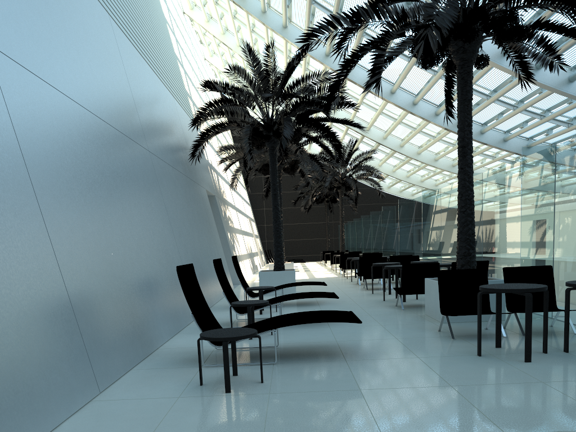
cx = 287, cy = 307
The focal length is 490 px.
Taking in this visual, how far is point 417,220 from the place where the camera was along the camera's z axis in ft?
50.9

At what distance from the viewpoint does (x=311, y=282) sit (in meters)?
11.2

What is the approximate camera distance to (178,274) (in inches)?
213

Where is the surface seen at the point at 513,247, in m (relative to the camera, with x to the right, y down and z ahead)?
(4.11, -1.09, 8.95)

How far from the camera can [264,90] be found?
12718 mm

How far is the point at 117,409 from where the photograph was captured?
13.7 ft

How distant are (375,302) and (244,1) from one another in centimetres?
1426

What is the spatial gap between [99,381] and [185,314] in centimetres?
403

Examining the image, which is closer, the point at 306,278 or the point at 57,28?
the point at 57,28

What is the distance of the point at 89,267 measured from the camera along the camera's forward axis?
5183 mm

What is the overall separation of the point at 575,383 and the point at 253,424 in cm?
287

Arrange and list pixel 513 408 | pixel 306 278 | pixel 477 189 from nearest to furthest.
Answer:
pixel 513 408
pixel 477 189
pixel 306 278

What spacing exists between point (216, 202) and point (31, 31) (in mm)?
12154

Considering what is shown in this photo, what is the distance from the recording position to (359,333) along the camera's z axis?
7.20 metres

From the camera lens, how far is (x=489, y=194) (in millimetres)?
9896

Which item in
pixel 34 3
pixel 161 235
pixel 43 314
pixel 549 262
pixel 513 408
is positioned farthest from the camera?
pixel 161 235

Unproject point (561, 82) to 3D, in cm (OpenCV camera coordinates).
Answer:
(727, -598, 1305)

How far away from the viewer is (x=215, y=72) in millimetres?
35714

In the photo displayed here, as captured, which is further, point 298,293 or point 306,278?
point 306,278

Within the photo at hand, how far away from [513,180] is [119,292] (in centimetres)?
707

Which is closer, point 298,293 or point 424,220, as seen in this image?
point 298,293

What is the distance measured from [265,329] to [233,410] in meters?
1.66

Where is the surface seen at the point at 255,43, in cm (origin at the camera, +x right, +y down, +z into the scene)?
(-153, -1250, 2321)
